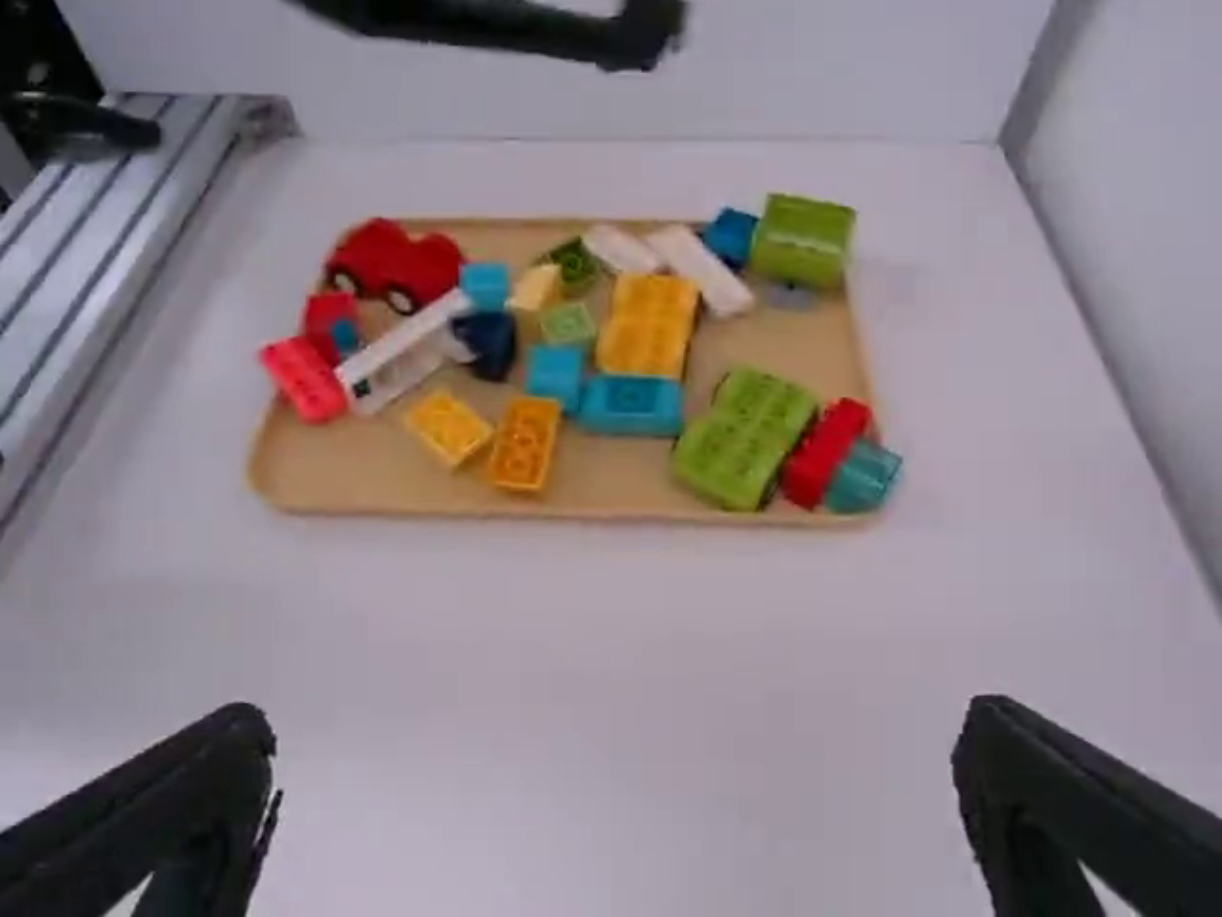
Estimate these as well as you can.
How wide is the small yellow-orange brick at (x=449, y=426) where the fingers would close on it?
3.6 cm.
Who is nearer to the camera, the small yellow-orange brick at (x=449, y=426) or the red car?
The small yellow-orange brick.
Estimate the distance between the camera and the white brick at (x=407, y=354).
47.2 cm.
